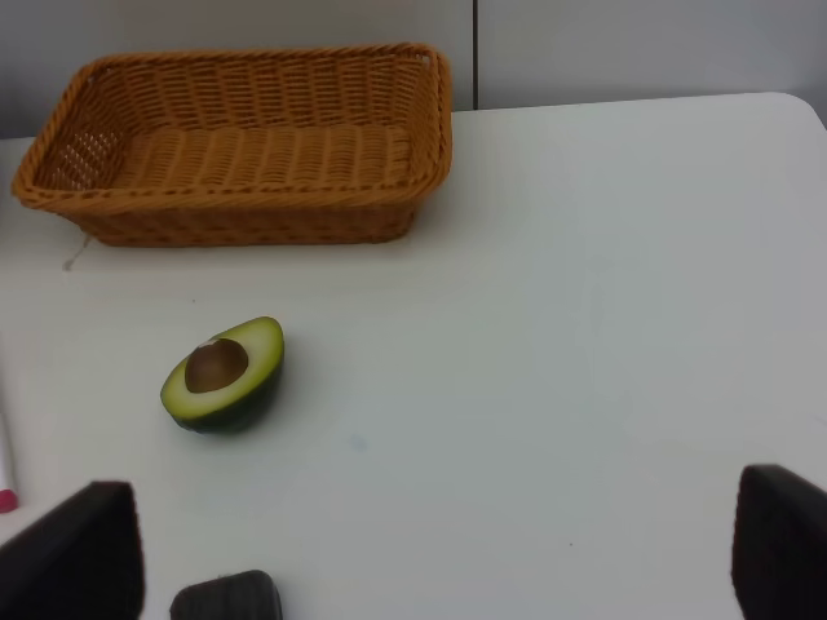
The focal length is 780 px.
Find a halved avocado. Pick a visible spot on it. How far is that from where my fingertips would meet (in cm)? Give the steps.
Where the fingertips would meet: pixel (432, 507), depth ≈ 12.0 cm
Halved avocado: pixel (226, 375), depth ≈ 43.8 cm
Ahead = object depth − fingertip depth = 43.8 − 12.0 = 31.8 cm
Right of the fingertips ≈ -10.8 cm
Down from the fingertips ≈ 0.6 cm
Total distance = √(ahead² + right² + down²) = √(31.8² + (-10.8)² + 0.6²) = 33.6 cm
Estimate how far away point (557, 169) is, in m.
0.611
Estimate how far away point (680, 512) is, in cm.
41.1
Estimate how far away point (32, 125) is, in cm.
72.0
